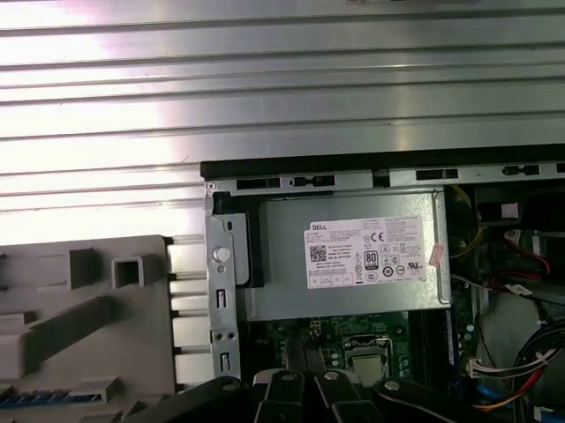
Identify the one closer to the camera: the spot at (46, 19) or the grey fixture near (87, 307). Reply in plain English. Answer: The grey fixture near (87, 307) is in front.
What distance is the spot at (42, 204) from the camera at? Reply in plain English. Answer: Close to 14.9 inches.
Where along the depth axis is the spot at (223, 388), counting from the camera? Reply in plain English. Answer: It's roughly 4.2 inches from the lens.
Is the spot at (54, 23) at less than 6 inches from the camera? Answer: No
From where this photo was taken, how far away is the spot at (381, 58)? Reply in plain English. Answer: Approximately 15.3 inches.
